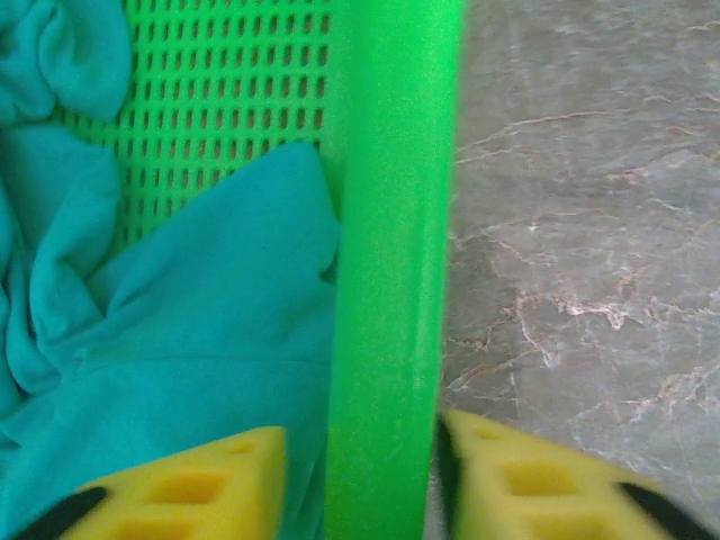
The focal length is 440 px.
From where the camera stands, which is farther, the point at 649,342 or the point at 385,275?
the point at 649,342

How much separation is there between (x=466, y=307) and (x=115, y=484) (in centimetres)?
12.1

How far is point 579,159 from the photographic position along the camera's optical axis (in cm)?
14.9

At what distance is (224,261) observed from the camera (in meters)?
0.16

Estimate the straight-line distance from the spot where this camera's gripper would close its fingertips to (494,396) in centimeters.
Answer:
8.0

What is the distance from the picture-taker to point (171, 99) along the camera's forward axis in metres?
0.17

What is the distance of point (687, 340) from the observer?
5.66 inches

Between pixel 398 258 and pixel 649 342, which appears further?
pixel 649 342

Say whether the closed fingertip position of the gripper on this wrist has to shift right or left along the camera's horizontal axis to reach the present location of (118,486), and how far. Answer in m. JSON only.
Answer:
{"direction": "left", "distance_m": 0.036}

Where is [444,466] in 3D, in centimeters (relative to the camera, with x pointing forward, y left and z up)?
(8.7, -1.8, -3.9)

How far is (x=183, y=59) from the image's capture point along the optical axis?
0.564 feet

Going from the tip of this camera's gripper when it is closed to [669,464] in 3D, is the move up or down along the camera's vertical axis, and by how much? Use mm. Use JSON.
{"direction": "down", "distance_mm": 29}

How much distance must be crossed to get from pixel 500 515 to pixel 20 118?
207 millimetres

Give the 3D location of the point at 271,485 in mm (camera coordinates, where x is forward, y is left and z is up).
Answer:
(80, 15, -39)

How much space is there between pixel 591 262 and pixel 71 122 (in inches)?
8.25

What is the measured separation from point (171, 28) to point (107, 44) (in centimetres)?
2.6

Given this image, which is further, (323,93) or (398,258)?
(323,93)

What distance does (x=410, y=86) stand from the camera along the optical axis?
0.217ft

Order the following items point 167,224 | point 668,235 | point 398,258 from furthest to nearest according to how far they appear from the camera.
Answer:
point 167,224
point 668,235
point 398,258

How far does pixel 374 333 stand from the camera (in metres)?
0.07

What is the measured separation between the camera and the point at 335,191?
160 millimetres

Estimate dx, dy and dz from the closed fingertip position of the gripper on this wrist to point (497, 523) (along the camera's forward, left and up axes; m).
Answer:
(-0.037, -0.017, 0.002)

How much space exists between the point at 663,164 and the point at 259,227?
0.451ft

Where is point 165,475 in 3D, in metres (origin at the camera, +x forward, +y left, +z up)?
(0.070, 0.030, -0.033)

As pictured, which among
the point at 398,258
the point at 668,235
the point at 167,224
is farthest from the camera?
the point at 167,224

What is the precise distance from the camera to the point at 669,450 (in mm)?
146
